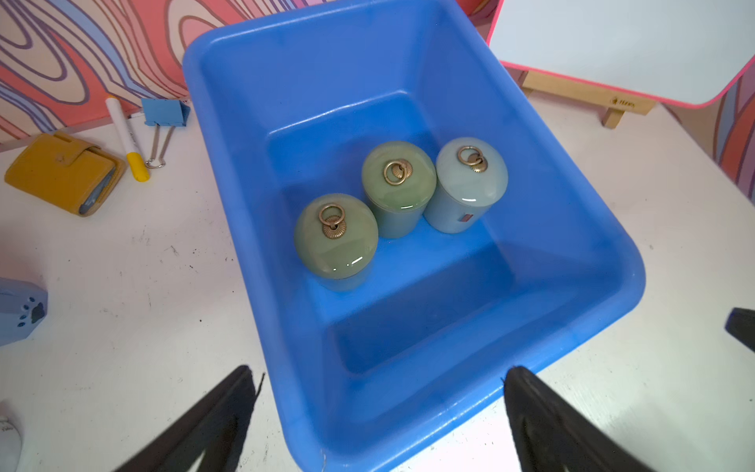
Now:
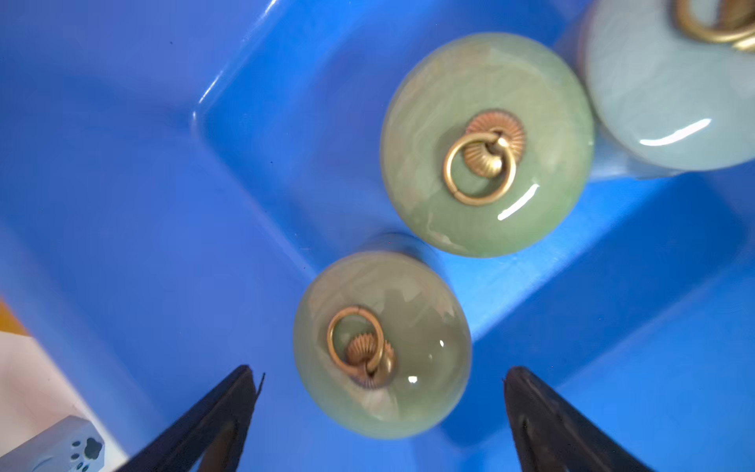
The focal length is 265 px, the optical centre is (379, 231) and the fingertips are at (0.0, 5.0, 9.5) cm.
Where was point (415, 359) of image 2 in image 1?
[353, 234]
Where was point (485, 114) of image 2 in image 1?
[400, 159]
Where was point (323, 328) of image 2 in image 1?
[318, 210]
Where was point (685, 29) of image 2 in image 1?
[461, 161]
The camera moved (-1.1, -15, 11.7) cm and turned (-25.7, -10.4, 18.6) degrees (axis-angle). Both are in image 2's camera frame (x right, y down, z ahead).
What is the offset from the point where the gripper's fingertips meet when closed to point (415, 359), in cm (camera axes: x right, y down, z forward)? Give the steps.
Same point in image 1: (353, 234)
Lens distortion: small
Corrected for the turn = (353, 234) rotated by (25.7, 10.4, -18.6) degrees = (383, 110)
Parallax in y = 110 − 359 = -249 px
Pixels from centre = 110 − 231 = -121 px
Depth = (focal length × move down − pixels from centre × move ahead) / parallax = (265 × (-15) − (-121) × 11.7) / (-249) = (-3975 − (-1415.7)) / (-249) = -2559.3 / (-249) = 10.3 cm
Right of the camera ≈ 1.4 cm
Down from the camera ≈ 4.7 cm
Offset = (right, down, depth) − fingertips = (1.4, 4.7, 10.3) − (0.0, 5.0, 9.5) = (1.4, -0.3, 0.8) cm
If I closed now, would that point be between the fingertips? maybe
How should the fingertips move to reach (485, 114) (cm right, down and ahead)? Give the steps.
Same point in image 1: (400, 159)
Lens distortion: small
Corrected for the turn = (400, 159) rotated by (25.7, 10.4, -18.6) degrees = (407, -15)
Parallax in y = -15 − 114 = -129 px
Pixels from centre = -15 − 231 = -246 px
Depth = (focal length × move down − pixels from centre × move ahead) / parallax = (265 × (-15) − (-246) × 11.7) / (-129) = (-3975 − (-2878.2)) / (-129) = -1096.8 / (-129) = 8.5 cm
Right of the camera ≈ 3.4 cm
Down from the camera ≈ -3.6 cm
Offset = (right, down, depth) − fingertips = (3.4, -3.6, 8.5) − (0.0, 5.0, 9.5) = (3.4, -8.6, -1.0) cm
If I closed now, would that point be between the fingertips? no
